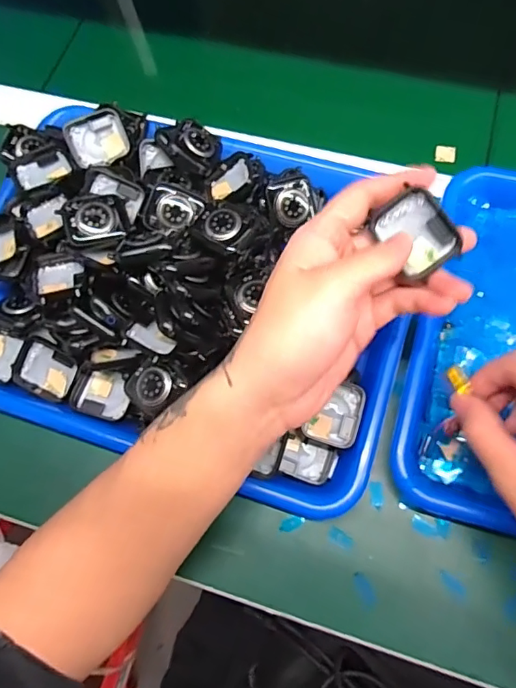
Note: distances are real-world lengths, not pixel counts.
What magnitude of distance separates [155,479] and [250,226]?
17.6cm

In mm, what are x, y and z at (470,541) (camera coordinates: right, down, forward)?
(136, 125, 321)

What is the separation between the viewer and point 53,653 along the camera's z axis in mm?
286

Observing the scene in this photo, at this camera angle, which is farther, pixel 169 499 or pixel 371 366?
pixel 371 366

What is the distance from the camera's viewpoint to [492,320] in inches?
13.85

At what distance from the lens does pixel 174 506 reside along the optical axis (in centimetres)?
27.3

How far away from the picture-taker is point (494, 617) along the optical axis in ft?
1.010

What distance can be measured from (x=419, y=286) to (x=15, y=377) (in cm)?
27.7

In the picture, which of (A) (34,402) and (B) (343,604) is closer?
(B) (343,604)

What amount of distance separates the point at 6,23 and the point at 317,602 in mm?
769

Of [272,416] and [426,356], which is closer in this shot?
[272,416]

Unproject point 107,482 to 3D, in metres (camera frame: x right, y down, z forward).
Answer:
(-0.079, 0.073, 0.282)

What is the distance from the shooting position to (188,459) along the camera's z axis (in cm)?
26.1

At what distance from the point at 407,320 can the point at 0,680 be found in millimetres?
307

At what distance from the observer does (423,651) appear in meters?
0.310

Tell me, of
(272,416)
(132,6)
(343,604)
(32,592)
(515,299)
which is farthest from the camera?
(132,6)

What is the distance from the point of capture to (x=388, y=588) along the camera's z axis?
0.322 metres

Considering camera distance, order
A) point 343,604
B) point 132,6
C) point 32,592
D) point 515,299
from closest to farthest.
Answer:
1. point 32,592
2. point 343,604
3. point 515,299
4. point 132,6

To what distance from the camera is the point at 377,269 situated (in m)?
0.240

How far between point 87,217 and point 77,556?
0.212m

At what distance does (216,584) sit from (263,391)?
0.161m

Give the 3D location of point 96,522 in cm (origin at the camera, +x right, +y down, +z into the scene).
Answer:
(-8.3, 9.2, 27.7)

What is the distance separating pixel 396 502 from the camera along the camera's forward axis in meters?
0.334
